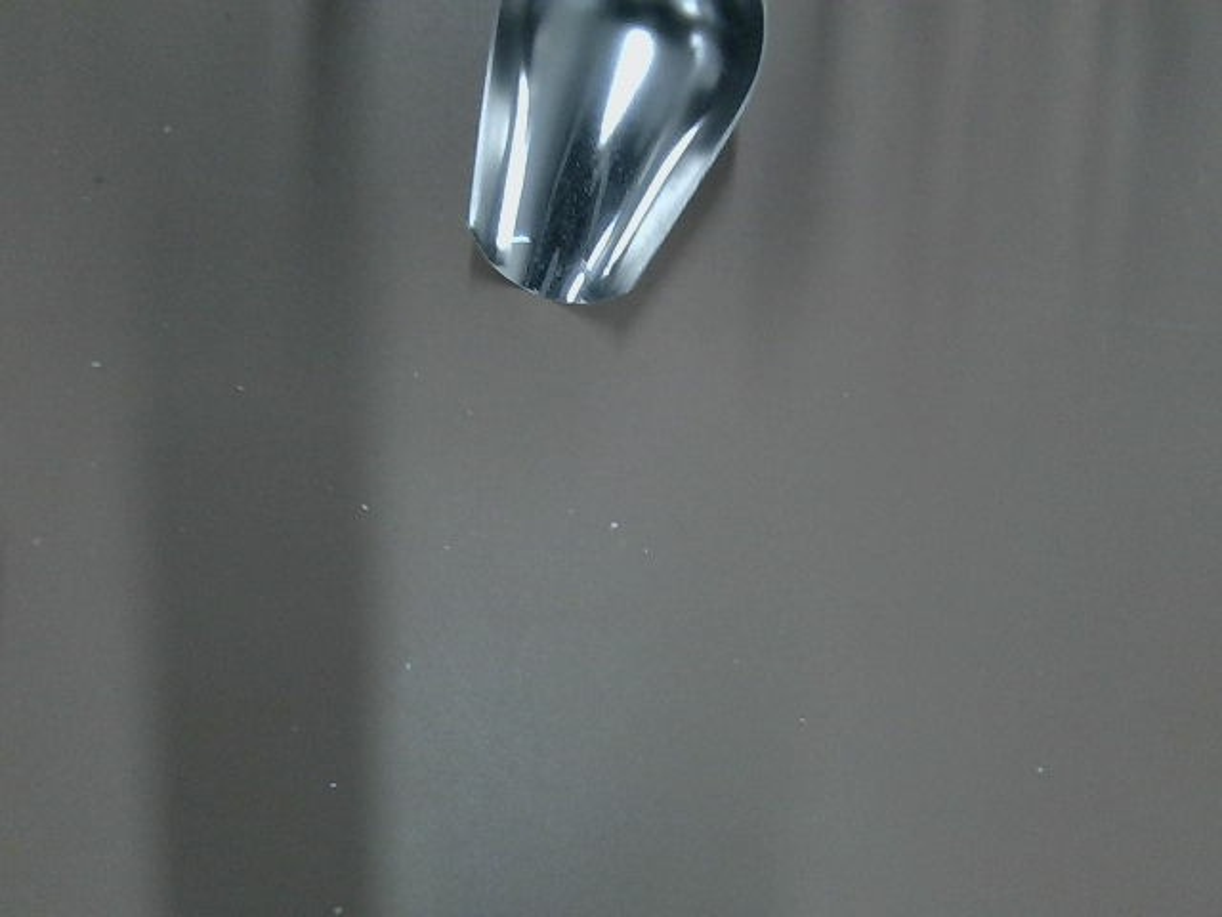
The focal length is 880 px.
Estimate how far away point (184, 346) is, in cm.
33.3
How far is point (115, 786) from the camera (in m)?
0.348
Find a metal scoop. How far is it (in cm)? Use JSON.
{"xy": [613, 96], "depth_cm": 31.3}
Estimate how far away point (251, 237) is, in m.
0.331
